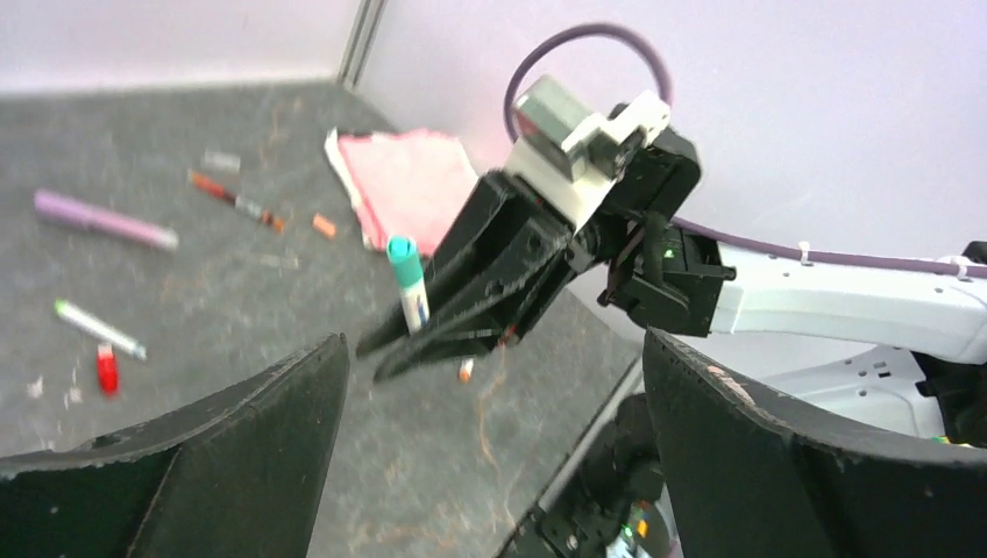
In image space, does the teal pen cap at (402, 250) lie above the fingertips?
yes
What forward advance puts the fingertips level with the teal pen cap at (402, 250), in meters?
about 0.058 m
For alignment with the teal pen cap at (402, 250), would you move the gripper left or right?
left
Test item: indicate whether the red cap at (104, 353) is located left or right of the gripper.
left
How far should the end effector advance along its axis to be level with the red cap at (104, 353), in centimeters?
about 13.2 cm
